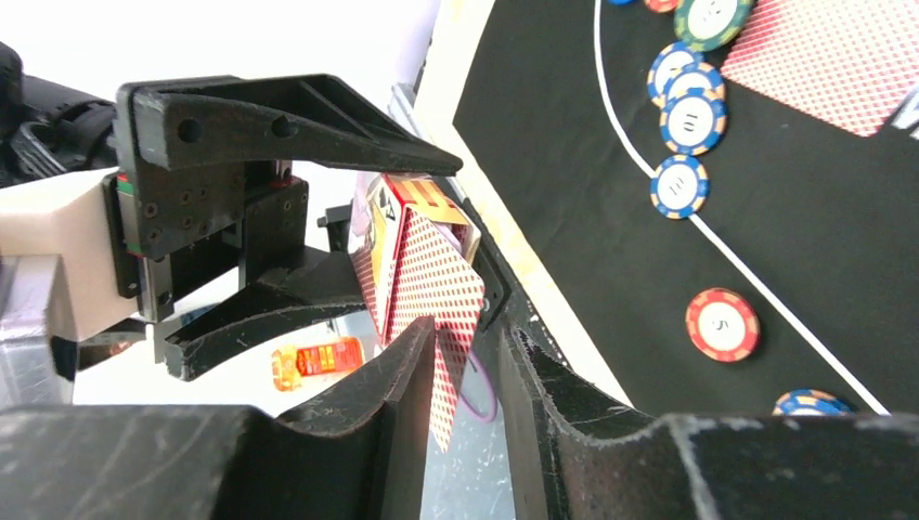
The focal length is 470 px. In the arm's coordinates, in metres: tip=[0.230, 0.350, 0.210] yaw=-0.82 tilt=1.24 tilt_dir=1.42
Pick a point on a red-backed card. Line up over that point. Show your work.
Red-backed card: at (825, 54)
Going straight down, the gripper lands at: (462, 349)
Gap right in the image ≈ 0.023 m
Gap up in the image ≈ 0.130 m
Image right, in the arm's axes = (cos(yaw), sin(yaw)) = (cos(-0.82), sin(-0.82)) = (0.682, -0.731)
Image up, in the arm's axes = (-sin(yaw), cos(yaw)) = (0.731, 0.682)
Move = gap right × image right + gap up × image up = 0.023 × (0.682, -0.731) + 0.130 × (0.731, 0.682) = (0.111, 0.072) m
Goal = tip + move = (0.230, 0.350) + (0.111, 0.072) = (0.341, 0.422) m
Distance to move = √(0.111² + 0.072²) = 0.132 m
Lined up before moving (within 0.02 m)? 0.132 ≥ 0.02, so no
